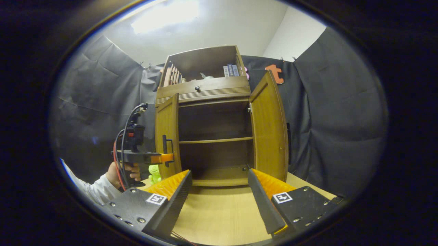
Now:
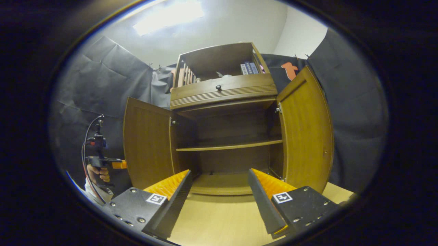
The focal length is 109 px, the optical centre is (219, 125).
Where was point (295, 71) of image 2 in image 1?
[279, 73]
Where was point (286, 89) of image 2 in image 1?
[255, 90]
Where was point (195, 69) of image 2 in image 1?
[181, 69]
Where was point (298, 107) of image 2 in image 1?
[263, 107]
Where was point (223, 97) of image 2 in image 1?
[201, 97]
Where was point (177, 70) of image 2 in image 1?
[165, 70]
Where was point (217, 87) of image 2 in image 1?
[196, 88]
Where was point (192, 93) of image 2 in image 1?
[174, 92]
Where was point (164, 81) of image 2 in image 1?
[153, 80]
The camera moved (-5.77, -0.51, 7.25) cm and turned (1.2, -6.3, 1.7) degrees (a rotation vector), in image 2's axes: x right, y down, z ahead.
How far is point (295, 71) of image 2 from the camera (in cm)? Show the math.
Same point in image 1: (279, 73)
Lens distortion: too large to triangulate
Estimated depth ≈ 79.2 cm
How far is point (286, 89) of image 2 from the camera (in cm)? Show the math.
Same point in image 1: (255, 90)
Lens distortion: too large to triangulate
Estimated depth ≈ 33.0 cm
